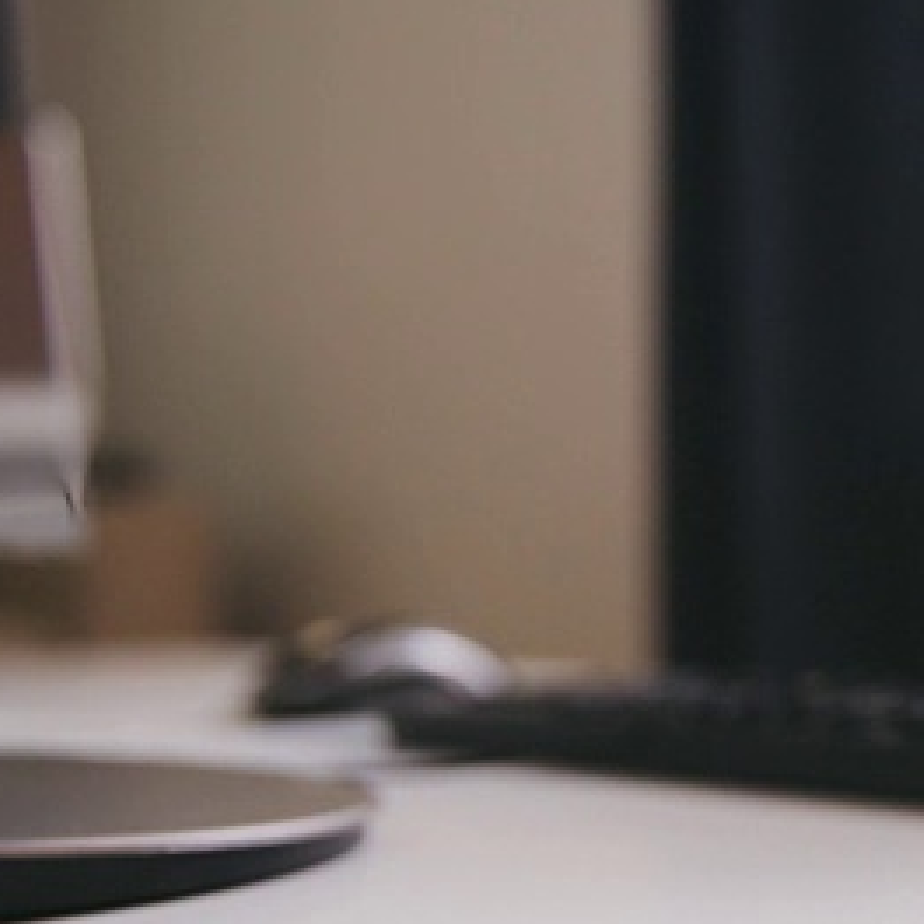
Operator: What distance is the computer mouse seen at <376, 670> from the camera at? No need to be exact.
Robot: 1.12 metres
